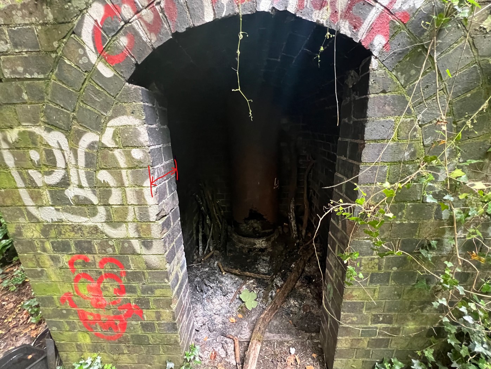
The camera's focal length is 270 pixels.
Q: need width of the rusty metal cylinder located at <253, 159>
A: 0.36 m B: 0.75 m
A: A
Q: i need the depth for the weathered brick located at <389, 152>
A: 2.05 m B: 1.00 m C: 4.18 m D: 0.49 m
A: B
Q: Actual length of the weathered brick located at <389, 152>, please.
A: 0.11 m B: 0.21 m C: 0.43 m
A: B
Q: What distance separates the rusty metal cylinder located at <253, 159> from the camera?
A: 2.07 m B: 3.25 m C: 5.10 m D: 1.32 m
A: A
